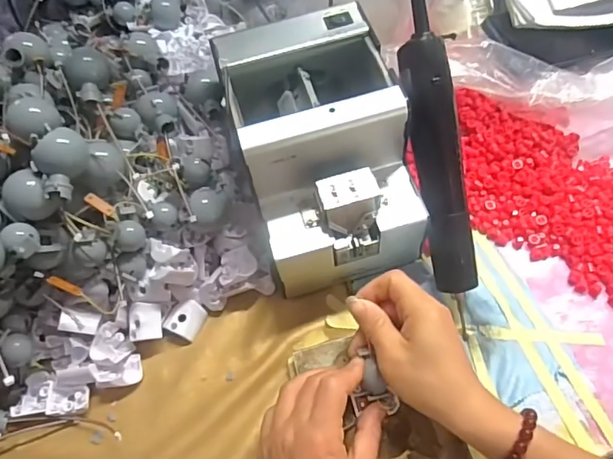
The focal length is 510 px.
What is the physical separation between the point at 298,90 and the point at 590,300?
30.2 centimetres

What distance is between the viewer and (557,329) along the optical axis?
422 millimetres

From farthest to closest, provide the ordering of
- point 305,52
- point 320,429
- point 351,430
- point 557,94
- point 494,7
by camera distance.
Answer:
point 494,7 > point 557,94 > point 305,52 > point 351,430 > point 320,429

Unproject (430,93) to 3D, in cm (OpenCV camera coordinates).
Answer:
(9.5, -10.4, 39.3)

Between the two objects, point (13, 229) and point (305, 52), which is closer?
point (13, 229)

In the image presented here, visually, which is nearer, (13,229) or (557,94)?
(13,229)

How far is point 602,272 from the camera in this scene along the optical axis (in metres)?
0.440

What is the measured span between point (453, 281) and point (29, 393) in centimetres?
35.7

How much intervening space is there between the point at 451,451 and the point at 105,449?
263 millimetres

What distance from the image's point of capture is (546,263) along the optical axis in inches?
17.87

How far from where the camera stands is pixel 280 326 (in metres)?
0.442

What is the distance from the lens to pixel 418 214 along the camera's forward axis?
0.397 meters

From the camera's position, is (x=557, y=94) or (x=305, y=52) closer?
(x=305, y=52)

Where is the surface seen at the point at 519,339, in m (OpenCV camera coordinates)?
(0.173, 0.090, 0.419)

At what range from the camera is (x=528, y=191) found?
0.481m

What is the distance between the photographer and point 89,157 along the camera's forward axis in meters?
0.389

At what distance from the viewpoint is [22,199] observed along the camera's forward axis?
36.6 centimetres

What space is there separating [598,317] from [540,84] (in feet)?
0.727

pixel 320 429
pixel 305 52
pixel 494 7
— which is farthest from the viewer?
pixel 494 7

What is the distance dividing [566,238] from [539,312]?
0.246ft

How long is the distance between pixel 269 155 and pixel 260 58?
0.086m

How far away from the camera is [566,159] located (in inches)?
19.93

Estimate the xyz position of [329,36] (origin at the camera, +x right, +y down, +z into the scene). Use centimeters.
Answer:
(1.9, -15.5, 41.2)
